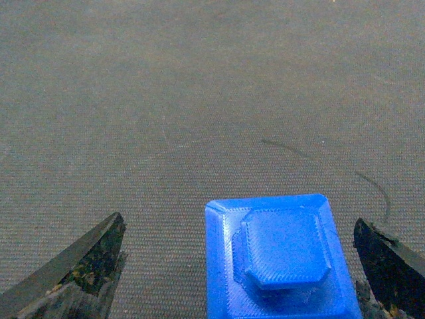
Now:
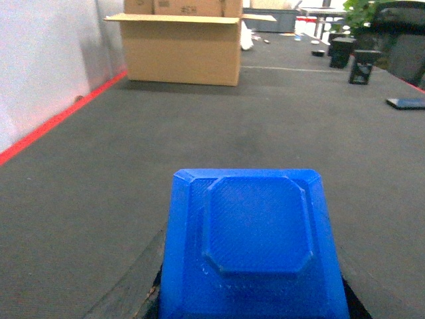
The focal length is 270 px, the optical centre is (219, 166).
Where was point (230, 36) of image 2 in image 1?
out of view
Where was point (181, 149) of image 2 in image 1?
[109, 15]
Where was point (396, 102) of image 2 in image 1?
out of view
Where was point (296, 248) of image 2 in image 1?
on the gripper
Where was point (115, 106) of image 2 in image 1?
out of view
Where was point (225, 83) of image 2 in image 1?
out of view
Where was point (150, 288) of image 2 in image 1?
on the gripper
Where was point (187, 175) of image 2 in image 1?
moved
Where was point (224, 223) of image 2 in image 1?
moved
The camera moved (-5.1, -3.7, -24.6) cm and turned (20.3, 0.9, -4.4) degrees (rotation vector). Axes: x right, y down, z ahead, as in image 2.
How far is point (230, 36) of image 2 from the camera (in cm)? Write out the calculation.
Same point in image 1: out of view, so can't triangulate
Estimated depth ~ 99.1 cm
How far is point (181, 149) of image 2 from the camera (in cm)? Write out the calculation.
Same point in image 1: (109, 15)
Lens distortion: small
Without the rotation = (109, 15) rotated by (-20.3, -0.9, 4.4) degrees = (125, 116)
Parallax in x = 125 - 181 = -56 px
Pixels from centre = 125 - 219 = -94 px
Depth = (focal length * move right - pixels from centre * move ahead) / parallax = (270 * (-5.1) - (-94) * (-24.6)) / (-56) = (-1377 - 2312.4) / (-56) = -3689.4 / (-56) = 65.9 cm
